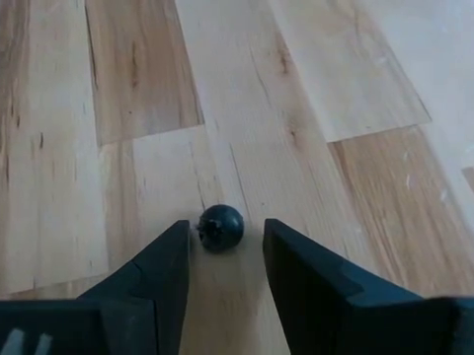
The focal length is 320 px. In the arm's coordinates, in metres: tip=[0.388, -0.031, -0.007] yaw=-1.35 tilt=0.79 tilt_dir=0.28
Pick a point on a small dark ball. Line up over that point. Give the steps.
Small dark ball: pixel (221, 226)
Where the gripper would land: (231, 234)
Error right in the image ≈ -0.003 m
Error up in the image ≈ 0.002 m
Image right, in the arm's axes = (cos(yaw), sin(yaw)) = (cos(-1.35), sin(-1.35)) = (0.219, -0.976)
Image up, in the arm's axes = (-sin(yaw), cos(yaw)) = (0.976, 0.219)
Move = error right × image right + error up × image up = -0.003 × (0.219, -0.976) + 0.002 × (0.976, 0.219) = (0.001, 0.003) m
New position = tip + move = (0.388, -0.031) + (0.001, 0.003) = (0.389, -0.028) m
Length of the move = √(0.001² + 0.003²) = 0.003 m
Lined up before the move (within 0.02 m)? 0.003 < 0.02, so yes
